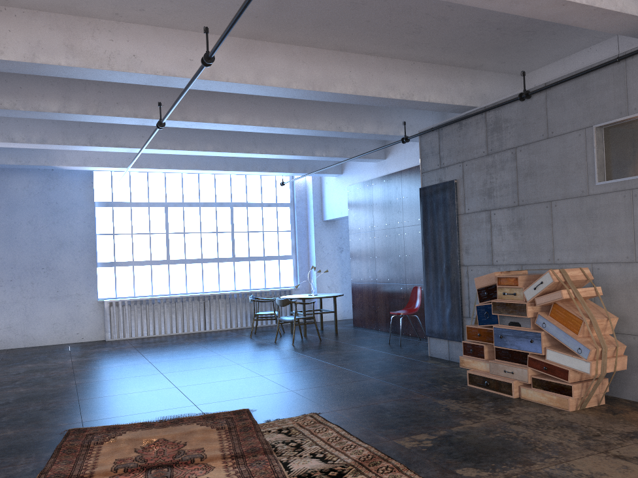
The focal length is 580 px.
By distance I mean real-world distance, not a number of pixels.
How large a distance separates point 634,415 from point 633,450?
3.20ft

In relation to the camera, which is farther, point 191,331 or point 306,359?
point 191,331

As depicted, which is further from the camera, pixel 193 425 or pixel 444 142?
pixel 444 142

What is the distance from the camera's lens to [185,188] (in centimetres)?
1361

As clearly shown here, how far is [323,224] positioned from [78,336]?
20.0ft

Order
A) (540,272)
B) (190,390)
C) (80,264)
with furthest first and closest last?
(80,264) → (190,390) → (540,272)

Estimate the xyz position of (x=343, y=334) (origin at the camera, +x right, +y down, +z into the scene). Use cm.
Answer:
(50, 192, 1162)

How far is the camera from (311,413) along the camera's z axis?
546 cm

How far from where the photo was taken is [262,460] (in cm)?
419

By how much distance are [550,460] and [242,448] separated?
229cm

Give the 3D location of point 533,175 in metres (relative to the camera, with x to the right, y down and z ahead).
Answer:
(2.45, -0.73, 6.55)

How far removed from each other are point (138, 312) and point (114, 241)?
166 cm

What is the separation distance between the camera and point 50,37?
568 centimetres

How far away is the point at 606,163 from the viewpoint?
227 inches

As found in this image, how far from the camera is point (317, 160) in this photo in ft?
43.1

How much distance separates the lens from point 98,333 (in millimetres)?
12567

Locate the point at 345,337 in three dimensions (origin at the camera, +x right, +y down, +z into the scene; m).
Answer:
(0.51, 1.89, 11.01)

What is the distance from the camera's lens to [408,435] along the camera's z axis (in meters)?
4.73

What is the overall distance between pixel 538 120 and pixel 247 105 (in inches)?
158

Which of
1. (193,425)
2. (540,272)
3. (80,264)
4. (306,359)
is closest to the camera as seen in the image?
(193,425)

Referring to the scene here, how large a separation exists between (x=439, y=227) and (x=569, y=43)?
2.83 meters

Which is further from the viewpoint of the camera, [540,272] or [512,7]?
[540,272]

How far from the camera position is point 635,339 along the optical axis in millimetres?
5381
